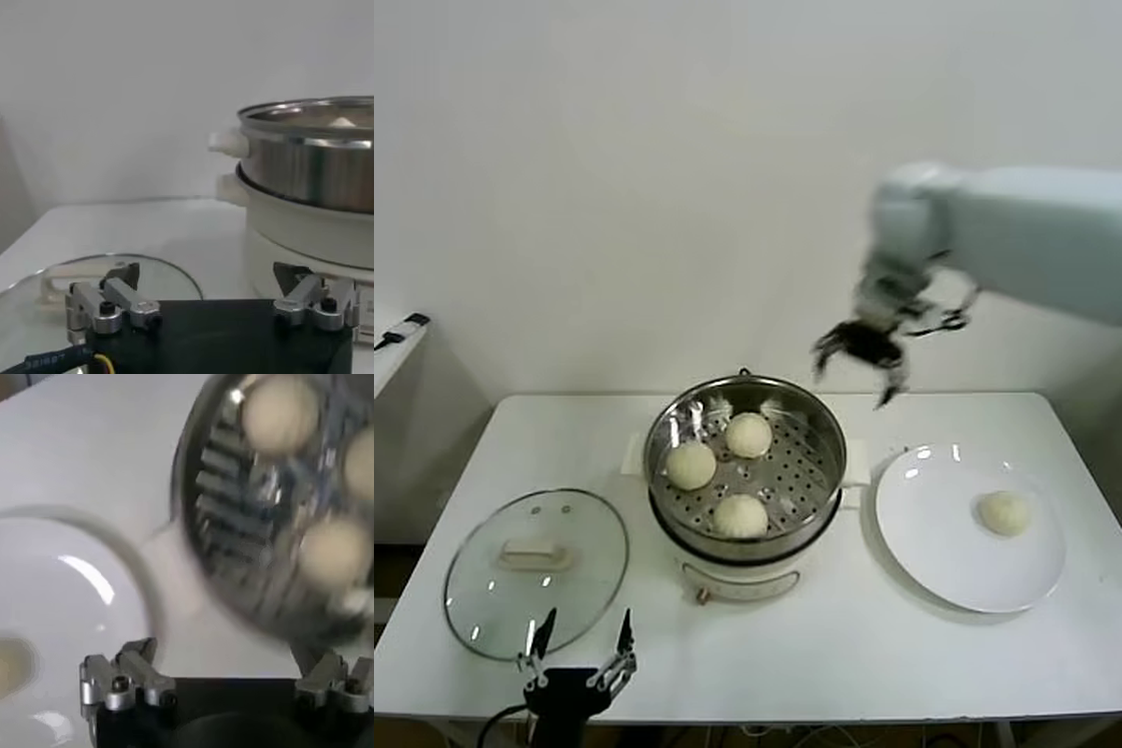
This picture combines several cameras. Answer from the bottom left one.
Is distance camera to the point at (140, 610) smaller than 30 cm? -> No
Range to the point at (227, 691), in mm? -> 153
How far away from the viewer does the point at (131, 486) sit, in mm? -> 498
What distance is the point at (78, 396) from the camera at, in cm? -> 48.1
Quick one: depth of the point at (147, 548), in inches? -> 20.0
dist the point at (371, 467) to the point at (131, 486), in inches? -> 12.1
